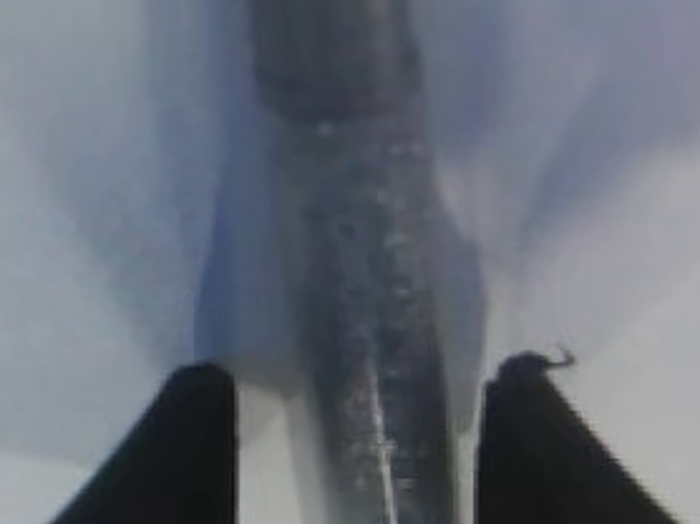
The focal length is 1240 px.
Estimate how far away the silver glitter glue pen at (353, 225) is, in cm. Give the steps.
Real size ≈ 1.5 cm
Opposite edges: (284, 234), (438, 214)
Size in pixels = √((438 - 284)² + (234 - 214)²) = 155 px
Depth = focal length × real size / size in pixels = 1240 × 1.5 / 155 = 12.0 cm
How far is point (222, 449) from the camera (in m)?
0.10
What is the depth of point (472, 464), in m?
0.13
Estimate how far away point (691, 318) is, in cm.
13.1
